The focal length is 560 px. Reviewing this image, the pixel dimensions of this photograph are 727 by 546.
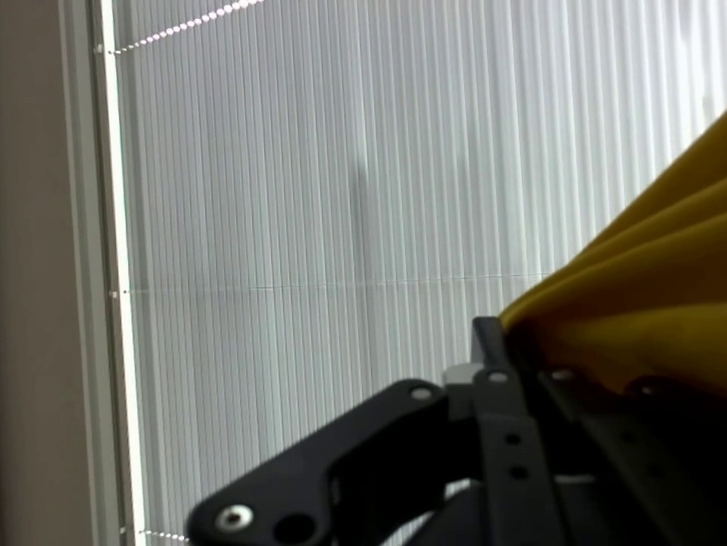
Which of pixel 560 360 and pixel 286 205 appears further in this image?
pixel 286 205

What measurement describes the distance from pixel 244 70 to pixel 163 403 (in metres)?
0.720

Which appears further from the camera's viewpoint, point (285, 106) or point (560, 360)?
point (285, 106)

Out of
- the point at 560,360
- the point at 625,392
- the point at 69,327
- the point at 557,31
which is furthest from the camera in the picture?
the point at 69,327

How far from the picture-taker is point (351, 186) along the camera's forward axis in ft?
3.198

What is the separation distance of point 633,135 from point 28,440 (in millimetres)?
1568

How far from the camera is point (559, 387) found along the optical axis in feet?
0.393

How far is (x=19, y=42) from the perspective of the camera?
1498 millimetres

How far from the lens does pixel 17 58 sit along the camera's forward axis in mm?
1504

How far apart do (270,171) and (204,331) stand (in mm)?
360

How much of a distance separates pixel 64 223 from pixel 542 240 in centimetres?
114.5

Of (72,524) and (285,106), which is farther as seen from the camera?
(72,524)

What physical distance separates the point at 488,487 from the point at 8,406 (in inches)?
69.53

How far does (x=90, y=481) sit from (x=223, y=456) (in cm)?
42.7

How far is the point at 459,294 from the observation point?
866 millimetres

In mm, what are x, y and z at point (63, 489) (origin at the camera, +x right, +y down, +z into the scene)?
(-731, 531, 1416)

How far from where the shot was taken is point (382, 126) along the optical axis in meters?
0.942

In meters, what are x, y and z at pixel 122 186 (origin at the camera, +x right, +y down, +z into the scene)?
(-0.546, -0.197, 1.310)

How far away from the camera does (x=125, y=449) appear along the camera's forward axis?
1.300 m

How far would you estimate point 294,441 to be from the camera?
3.421 ft

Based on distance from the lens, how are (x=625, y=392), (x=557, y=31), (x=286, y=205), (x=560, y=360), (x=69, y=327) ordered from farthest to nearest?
(x=69, y=327) → (x=286, y=205) → (x=557, y=31) → (x=560, y=360) → (x=625, y=392)

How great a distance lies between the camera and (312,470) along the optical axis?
0.314ft

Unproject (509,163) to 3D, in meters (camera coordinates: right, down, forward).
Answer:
(0.220, -0.165, 0.824)
